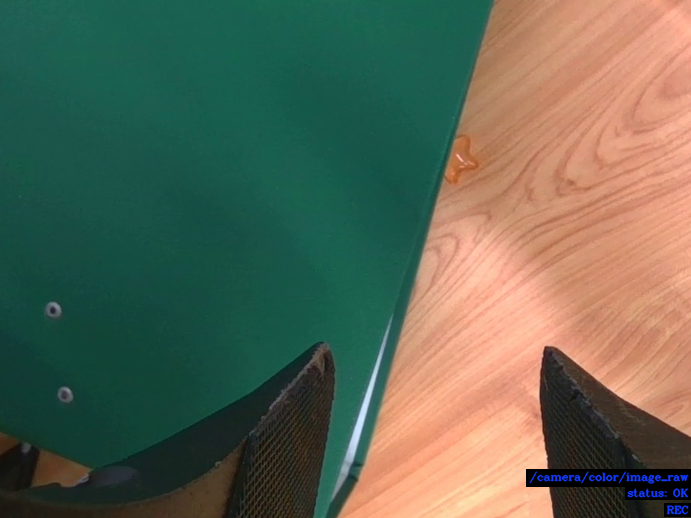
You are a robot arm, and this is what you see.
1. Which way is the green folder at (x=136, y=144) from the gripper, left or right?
left
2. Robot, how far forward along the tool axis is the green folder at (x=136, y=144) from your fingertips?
11.2 cm
